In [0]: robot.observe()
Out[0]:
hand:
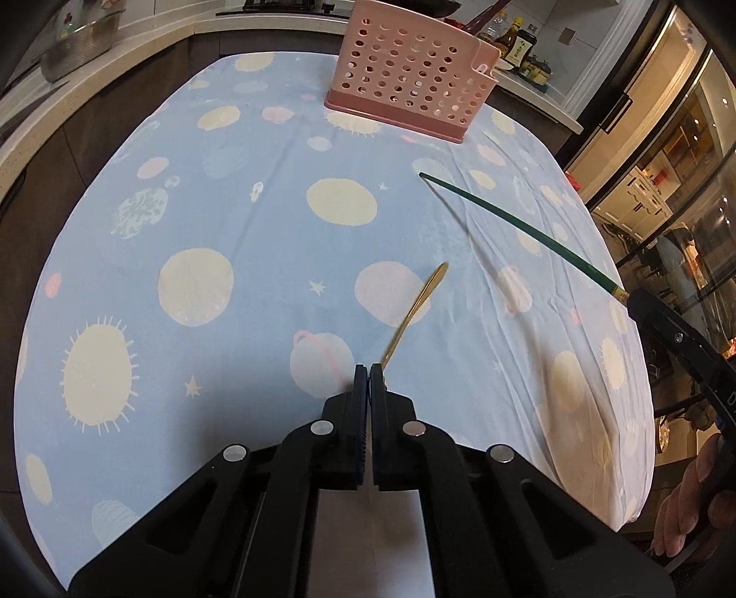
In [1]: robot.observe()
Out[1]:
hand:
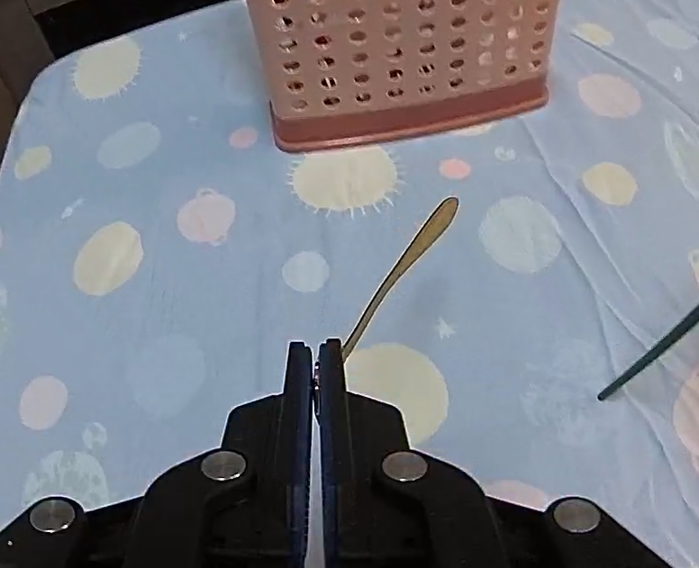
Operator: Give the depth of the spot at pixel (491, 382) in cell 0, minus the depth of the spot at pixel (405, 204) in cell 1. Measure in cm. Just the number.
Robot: -14
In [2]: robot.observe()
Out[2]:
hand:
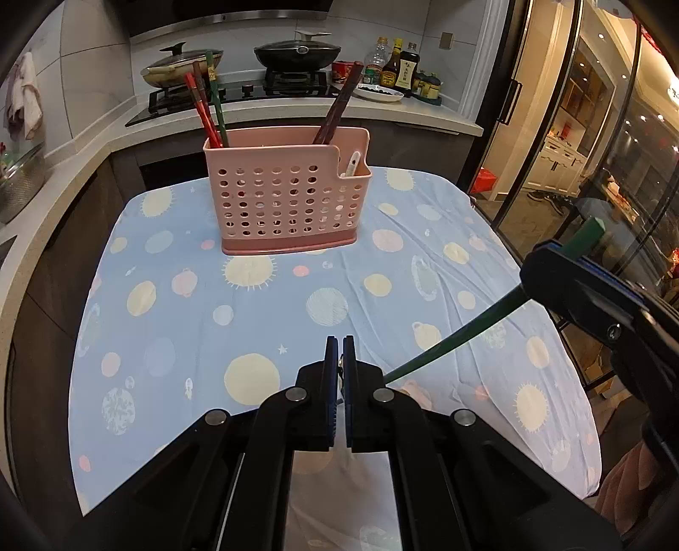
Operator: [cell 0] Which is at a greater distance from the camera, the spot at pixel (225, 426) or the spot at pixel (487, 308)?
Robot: spot at pixel (487, 308)
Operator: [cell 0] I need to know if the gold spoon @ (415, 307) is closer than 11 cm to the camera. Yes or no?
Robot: No
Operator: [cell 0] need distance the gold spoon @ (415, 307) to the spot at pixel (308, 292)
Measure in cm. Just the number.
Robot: 7
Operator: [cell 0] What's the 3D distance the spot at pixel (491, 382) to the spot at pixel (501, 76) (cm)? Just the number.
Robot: 90
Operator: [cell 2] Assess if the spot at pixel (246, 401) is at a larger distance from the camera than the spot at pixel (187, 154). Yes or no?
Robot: No
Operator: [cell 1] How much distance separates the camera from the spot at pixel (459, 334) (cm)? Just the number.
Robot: 26
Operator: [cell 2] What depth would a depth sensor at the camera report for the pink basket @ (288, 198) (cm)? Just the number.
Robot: 28
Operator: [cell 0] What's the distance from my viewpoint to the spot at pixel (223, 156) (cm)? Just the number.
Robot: 20
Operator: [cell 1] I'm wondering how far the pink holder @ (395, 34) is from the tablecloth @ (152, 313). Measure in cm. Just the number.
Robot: 20
